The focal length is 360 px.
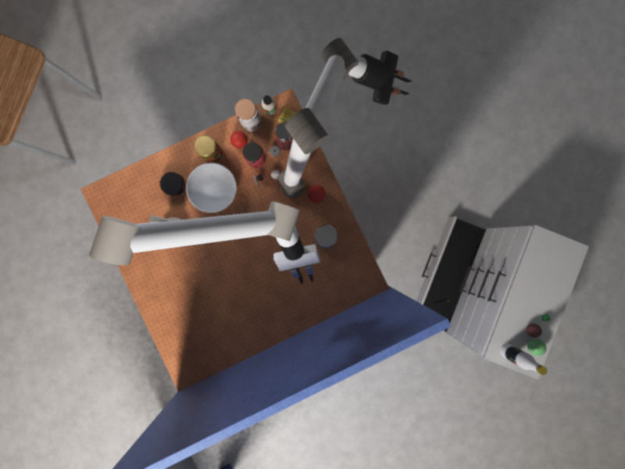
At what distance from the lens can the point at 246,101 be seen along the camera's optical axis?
3.961ft

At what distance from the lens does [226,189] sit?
1336mm

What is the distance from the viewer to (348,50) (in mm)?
891

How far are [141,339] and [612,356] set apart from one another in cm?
259.5

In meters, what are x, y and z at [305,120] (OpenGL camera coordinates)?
(-0.014, 0.237, -0.753)

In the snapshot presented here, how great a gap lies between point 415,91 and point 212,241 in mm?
1655

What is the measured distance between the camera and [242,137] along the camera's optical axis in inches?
50.84

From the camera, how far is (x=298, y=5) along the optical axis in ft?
6.568

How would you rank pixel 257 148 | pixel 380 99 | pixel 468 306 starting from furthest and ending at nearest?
1. pixel 468 306
2. pixel 257 148
3. pixel 380 99

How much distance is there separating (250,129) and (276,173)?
188 millimetres

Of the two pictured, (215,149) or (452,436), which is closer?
(215,149)

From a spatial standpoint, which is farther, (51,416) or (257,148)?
(51,416)

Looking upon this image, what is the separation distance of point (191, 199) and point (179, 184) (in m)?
0.072

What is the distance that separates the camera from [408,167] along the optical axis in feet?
6.561

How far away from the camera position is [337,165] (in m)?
1.993

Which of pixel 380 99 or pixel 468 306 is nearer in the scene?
pixel 380 99

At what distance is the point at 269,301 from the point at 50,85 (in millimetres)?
1774

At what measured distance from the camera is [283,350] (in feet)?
3.953

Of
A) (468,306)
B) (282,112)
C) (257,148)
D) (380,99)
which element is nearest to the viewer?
(380,99)

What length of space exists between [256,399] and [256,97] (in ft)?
5.286

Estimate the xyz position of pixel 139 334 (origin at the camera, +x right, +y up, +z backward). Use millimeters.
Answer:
(-940, -541, -1963)

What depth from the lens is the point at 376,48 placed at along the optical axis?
6.581 feet

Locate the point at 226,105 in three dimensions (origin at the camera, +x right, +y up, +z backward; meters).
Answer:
(-0.470, 0.711, -1.988)
